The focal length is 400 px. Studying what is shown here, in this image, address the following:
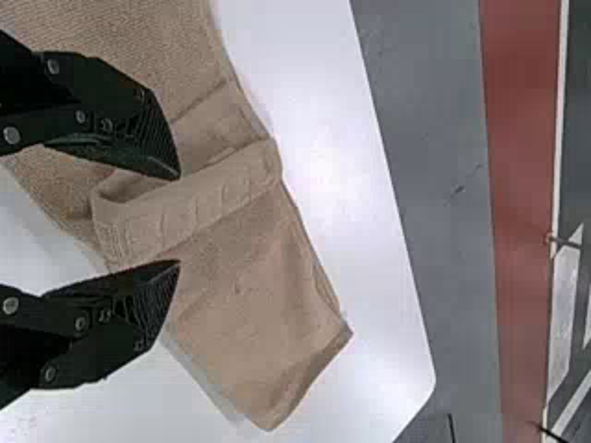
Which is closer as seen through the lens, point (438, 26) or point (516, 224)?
point (438, 26)

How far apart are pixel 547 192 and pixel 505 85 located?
1.099 metres

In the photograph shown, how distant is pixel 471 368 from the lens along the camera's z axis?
277.4 centimetres

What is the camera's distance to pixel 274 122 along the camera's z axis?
0.380m

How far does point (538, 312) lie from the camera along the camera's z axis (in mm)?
3257

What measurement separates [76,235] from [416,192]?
1.702 metres

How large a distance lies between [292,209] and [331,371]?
0.255 metres

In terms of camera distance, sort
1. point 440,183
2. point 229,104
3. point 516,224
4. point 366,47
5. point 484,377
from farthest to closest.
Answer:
point 484,377 → point 516,224 → point 440,183 → point 366,47 → point 229,104

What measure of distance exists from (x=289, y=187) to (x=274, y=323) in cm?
15.1

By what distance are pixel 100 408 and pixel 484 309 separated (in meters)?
2.720

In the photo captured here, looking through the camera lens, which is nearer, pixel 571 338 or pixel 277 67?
pixel 277 67

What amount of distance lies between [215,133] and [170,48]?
2.81 inches

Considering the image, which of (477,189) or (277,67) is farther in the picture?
(477,189)

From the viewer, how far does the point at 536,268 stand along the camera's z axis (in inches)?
117.35

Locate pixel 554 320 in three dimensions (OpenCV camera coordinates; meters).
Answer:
(2.406, 0.918, 3.557)

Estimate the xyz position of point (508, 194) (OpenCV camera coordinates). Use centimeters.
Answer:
(132.2, -16.6, 239.8)

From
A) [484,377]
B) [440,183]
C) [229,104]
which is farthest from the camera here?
[484,377]

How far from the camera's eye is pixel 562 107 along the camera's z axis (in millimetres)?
2532

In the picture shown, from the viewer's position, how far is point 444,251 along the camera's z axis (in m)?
2.122

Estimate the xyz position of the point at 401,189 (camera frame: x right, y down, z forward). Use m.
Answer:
(0.476, -0.145, 1.767)

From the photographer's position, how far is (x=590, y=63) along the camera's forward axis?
261.2cm

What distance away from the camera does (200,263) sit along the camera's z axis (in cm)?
36.2

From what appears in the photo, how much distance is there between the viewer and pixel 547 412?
424.6cm
